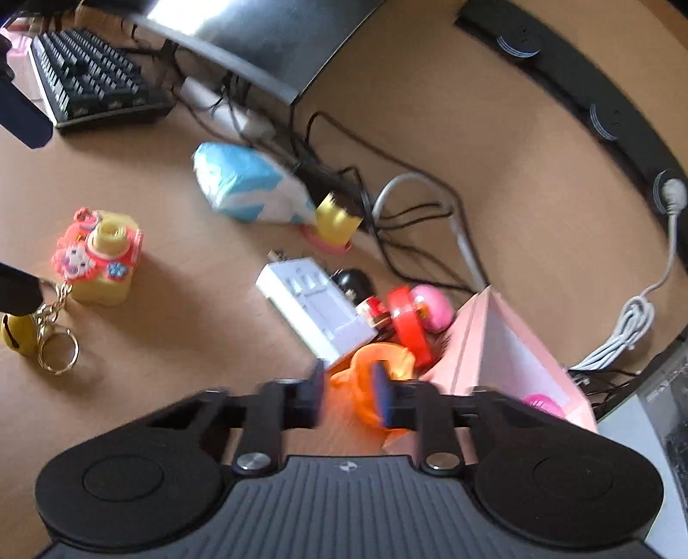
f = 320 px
**Please compute the straight-line distance between the surface at (390,239) and the surface at (298,419). Give it in cm.**
About 35.2 cm

**Please report the distance between the lens and the surface at (281,119). Give it in cm.**
About 42.3 cm

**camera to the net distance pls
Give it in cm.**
Not in frame

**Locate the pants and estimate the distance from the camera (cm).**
Not in view

